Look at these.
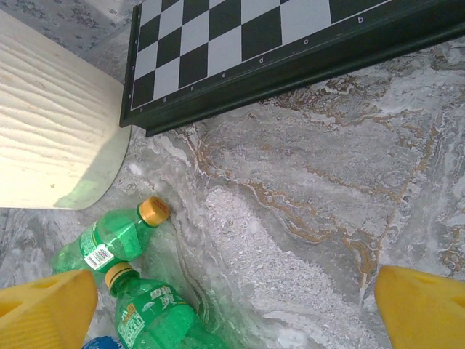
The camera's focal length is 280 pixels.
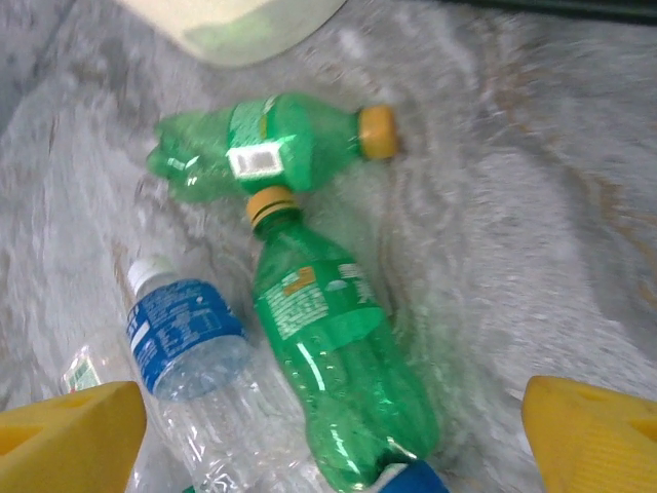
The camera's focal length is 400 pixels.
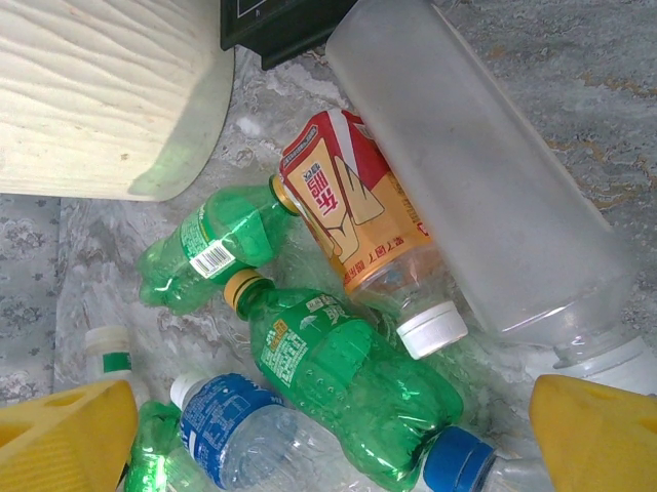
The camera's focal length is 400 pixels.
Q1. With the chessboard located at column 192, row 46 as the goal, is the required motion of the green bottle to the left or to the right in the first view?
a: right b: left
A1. a

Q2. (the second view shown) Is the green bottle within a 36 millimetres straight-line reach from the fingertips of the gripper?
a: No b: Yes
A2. a

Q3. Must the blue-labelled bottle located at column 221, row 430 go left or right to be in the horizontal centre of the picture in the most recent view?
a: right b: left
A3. a

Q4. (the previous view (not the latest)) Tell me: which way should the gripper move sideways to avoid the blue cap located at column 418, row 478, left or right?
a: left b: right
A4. a

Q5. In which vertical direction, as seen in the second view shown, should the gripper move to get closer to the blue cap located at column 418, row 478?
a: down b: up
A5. a

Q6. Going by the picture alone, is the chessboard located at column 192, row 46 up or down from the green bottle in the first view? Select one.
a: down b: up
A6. b

